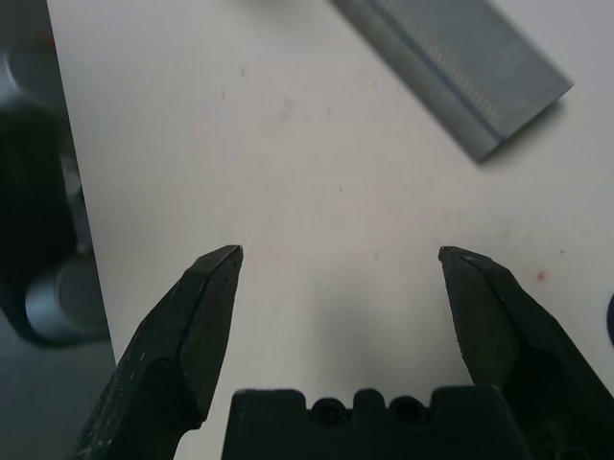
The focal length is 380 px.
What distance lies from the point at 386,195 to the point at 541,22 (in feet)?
0.48

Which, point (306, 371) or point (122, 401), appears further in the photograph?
point (306, 371)

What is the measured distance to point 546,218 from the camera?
0.22 m

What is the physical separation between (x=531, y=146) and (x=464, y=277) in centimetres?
16.2

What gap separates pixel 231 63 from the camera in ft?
0.82

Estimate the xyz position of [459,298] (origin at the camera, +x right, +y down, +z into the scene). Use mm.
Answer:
(44, 21, 108)

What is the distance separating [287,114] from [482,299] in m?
0.18

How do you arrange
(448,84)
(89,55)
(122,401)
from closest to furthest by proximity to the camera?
(122,401)
(448,84)
(89,55)

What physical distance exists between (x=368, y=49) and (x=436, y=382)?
20.7 cm

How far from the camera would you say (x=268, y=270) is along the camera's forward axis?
228 millimetres

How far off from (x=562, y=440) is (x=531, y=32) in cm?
24.8

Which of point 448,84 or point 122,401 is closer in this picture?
point 122,401

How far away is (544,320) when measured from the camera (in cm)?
8.1

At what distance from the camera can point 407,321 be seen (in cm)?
21.7

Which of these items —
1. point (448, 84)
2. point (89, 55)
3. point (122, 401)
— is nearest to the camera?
point (122, 401)

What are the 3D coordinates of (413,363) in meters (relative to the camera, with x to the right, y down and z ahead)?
(0.061, 0.078, 0.213)

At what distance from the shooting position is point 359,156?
0.23 m

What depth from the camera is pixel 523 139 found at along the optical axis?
8.88 inches

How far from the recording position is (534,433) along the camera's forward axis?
7.5cm

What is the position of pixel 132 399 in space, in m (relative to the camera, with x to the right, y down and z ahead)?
(-0.031, 0.031, 0.067)

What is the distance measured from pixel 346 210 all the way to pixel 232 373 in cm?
11.8

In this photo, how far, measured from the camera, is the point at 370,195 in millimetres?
229
